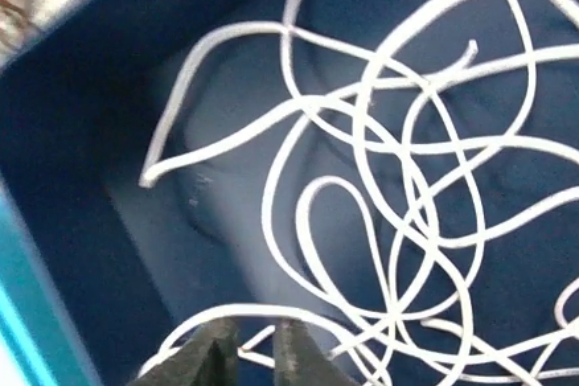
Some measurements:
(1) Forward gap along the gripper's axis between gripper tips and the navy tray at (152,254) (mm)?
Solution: 47 millimetres
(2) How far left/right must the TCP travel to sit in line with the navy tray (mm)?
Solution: left 38 millimetres
